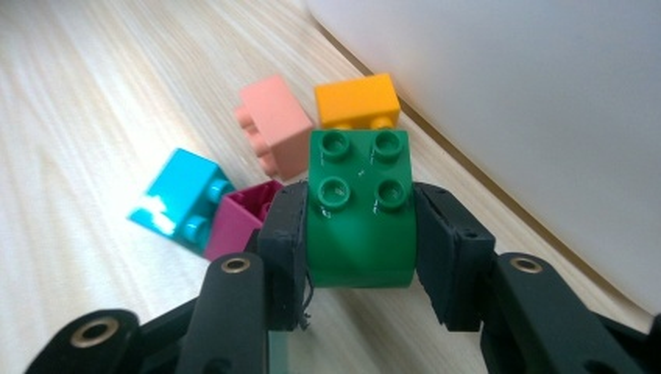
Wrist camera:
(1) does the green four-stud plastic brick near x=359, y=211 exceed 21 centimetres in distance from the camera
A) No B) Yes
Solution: A
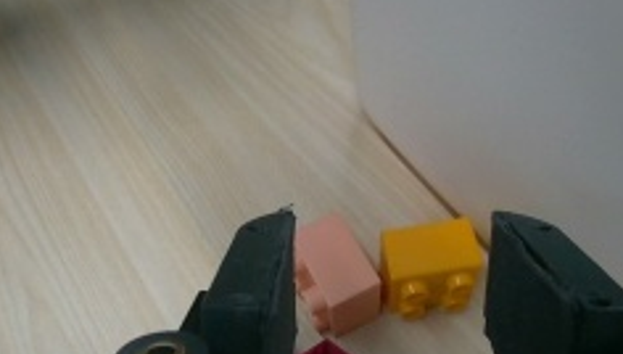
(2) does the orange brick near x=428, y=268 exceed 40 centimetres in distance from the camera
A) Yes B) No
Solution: B
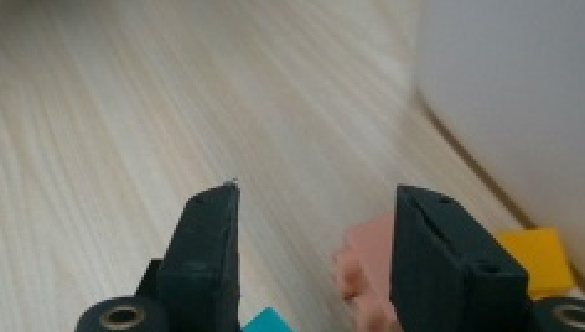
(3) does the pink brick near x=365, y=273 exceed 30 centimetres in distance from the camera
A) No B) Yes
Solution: A
